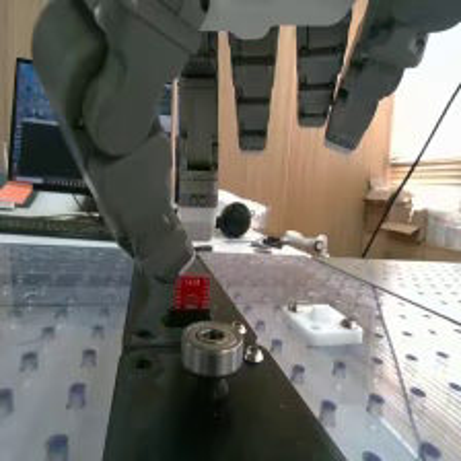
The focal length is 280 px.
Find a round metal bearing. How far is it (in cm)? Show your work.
Position in the image: (213, 350)
Opposite edges: (182, 349), (243, 349)
Size in the image = 243 - 182 = 61 px
Actual size: about 2.2 cm
Depth = focal length * actual size / size in the image = 280 * 2.2 / 61 = 10.1 cm
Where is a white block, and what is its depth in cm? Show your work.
Position in the image: (324, 324)
Opposite edges: (290, 324), (360, 328)
Size in the image = sqrt((360 - 290)^2 + (328 - 324)^2) = 70 px
Actual size: about 4.3 cm
Depth = focal length * actual size / size in the image = 280 * 4.3 / 70 = 17.2 cm
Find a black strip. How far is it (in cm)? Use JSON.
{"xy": [155, 402], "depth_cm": 9.7}
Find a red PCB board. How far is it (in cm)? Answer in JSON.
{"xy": [192, 293], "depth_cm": 15.6}
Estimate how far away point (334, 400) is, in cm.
12.2
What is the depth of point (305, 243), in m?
2.73
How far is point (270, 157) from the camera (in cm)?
279.7
